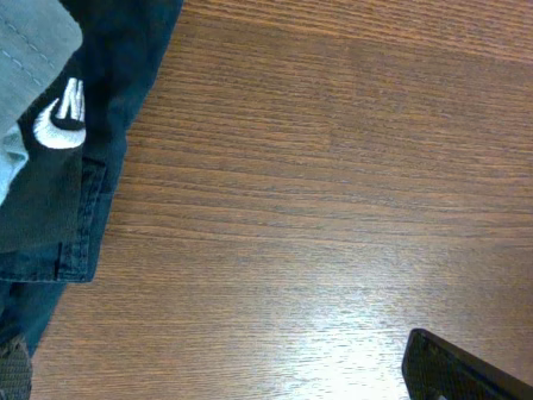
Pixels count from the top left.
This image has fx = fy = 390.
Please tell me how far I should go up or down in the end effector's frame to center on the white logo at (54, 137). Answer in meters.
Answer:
Up by 0.038 meters
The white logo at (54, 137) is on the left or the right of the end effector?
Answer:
Left
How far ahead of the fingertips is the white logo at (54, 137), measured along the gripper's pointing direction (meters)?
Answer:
0.057 meters
